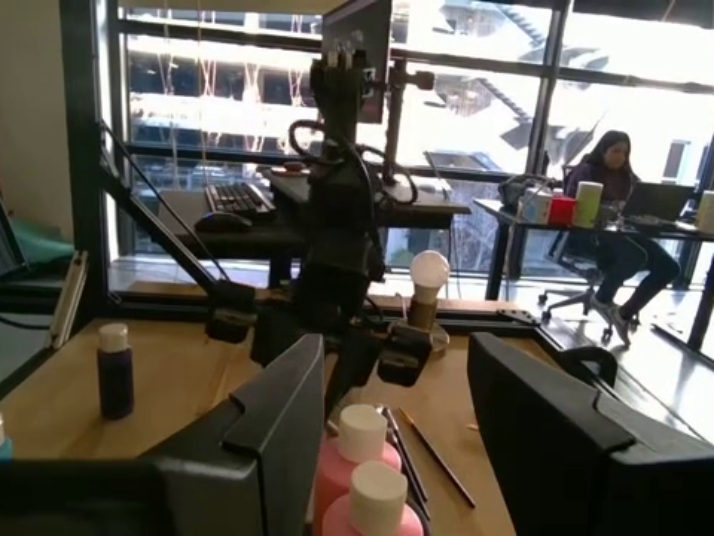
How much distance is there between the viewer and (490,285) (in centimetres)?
285.2

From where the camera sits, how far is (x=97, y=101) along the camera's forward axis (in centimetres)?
67.3

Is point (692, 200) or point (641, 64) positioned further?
point (641, 64)

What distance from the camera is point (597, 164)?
258.2 cm

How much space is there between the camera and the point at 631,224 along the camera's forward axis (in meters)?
2.511

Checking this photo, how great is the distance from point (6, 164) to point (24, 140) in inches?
8.37

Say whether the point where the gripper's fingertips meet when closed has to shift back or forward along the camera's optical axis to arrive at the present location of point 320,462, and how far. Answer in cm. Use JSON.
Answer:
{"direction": "forward", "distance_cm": 17.0}

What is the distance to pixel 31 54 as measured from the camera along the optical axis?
10.334ft

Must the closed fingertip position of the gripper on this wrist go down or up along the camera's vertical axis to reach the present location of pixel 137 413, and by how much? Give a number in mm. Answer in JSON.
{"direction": "down", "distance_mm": 142}

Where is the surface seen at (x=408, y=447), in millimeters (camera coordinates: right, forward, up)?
(55, 515, -192)

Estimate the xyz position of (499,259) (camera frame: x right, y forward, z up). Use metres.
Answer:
(0.806, 2.733, 0.047)

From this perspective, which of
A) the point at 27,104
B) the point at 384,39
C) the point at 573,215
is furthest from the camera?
the point at 27,104

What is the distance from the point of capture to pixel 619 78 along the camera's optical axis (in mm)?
3561

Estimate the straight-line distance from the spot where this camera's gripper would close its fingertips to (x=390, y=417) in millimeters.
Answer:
478

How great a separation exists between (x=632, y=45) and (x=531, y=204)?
206.1 cm

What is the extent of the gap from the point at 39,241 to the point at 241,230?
301.6 cm

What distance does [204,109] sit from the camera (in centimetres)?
357.7

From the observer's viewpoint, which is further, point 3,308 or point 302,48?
point 302,48

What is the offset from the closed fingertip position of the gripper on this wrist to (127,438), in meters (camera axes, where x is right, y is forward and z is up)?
(-0.245, 0.381, -0.155)

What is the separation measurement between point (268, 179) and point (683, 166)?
3.648 meters

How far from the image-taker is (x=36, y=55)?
315.7 cm

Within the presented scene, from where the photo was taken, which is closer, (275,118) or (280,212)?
(280,212)

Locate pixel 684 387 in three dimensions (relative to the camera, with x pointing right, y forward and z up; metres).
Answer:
(1.750, 2.541, -0.639)

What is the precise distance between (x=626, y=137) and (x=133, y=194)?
258.1cm

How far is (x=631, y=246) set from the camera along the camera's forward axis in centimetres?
294.9

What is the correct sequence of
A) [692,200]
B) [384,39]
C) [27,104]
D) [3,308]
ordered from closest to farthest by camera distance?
1. [3,308]
2. [384,39]
3. [692,200]
4. [27,104]

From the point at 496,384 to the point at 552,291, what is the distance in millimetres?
3717
